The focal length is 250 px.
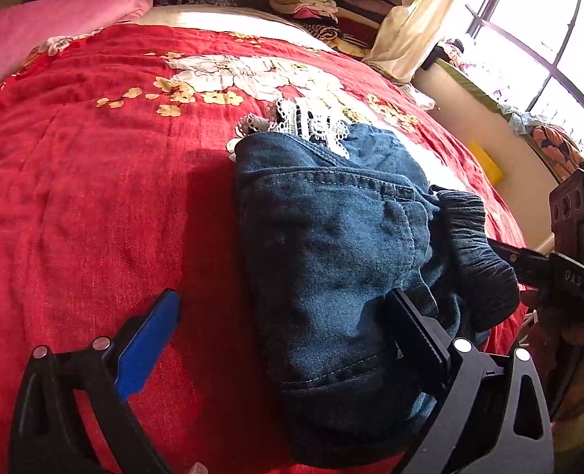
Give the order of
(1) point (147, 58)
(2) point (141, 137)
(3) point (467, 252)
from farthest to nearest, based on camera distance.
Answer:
1. (1) point (147, 58)
2. (2) point (141, 137)
3. (3) point (467, 252)

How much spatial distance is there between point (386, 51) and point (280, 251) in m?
1.880

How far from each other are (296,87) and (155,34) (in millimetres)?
337

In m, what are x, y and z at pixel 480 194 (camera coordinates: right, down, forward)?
(0.323, -0.067, 0.337)

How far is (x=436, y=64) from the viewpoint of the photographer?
4.396 ft

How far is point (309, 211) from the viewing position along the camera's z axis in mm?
105

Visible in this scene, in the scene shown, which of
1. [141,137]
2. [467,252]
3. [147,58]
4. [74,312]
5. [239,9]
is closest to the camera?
[74,312]

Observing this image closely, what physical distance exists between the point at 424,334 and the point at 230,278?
0.303 ft

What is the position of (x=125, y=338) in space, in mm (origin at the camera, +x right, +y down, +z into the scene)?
(-57, 36, 68)

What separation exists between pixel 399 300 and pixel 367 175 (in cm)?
6.6

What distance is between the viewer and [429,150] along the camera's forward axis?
33.7 centimetres

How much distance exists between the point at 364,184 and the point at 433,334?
79 millimetres

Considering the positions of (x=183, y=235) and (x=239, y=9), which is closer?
(x=183, y=235)

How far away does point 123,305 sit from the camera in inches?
3.77

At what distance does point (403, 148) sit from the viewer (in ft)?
0.729

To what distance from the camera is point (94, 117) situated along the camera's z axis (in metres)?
0.153

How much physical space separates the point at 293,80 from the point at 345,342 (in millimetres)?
353

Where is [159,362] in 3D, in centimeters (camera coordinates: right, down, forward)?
(-5.7, 5.6, 8.9)

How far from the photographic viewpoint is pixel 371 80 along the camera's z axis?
492mm

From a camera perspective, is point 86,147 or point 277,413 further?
point 86,147

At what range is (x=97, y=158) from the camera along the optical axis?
13.3 centimetres

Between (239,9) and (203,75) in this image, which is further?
(239,9)

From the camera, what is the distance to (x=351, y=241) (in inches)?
3.97
